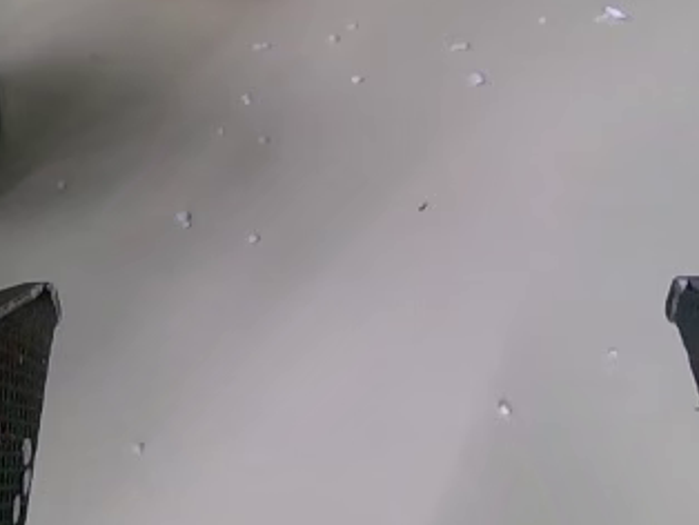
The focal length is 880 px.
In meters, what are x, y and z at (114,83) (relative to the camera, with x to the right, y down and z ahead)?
(-0.070, -0.054, 0.257)

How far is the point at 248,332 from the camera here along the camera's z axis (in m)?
0.224

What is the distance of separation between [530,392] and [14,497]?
160mm

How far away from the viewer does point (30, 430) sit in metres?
0.087

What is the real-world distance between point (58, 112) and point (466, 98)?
120 millimetres

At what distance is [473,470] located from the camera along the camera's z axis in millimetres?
211

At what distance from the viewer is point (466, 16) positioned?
282 millimetres

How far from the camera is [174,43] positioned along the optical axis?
266 millimetres

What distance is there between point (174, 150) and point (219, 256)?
3.7cm

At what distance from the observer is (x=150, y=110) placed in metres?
0.254

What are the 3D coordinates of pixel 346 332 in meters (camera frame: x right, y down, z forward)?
(-0.001, 0.018, 0.227)

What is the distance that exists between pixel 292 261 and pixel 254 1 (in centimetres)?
9.4

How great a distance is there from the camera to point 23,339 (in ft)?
0.279

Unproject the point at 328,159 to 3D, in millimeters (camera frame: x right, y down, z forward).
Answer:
(-7, -29, 252)

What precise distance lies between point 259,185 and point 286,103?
0.030 metres

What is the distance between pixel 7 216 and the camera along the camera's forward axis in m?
0.233

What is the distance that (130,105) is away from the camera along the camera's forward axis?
0.254m
